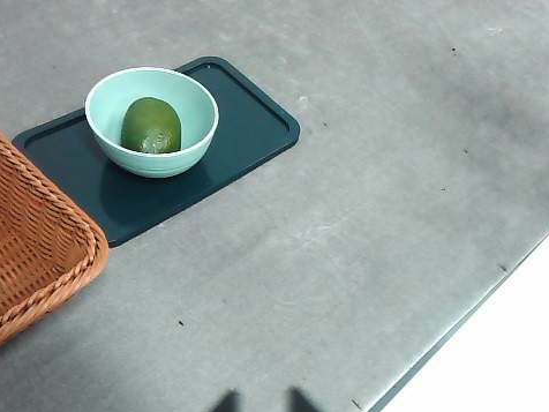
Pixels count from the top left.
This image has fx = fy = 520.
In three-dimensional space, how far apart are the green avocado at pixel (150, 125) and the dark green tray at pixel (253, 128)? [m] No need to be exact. 0.13 m
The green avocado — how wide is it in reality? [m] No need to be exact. 0.05 m
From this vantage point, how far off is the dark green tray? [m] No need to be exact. 0.57 m
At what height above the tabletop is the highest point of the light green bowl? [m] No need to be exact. 0.05 m
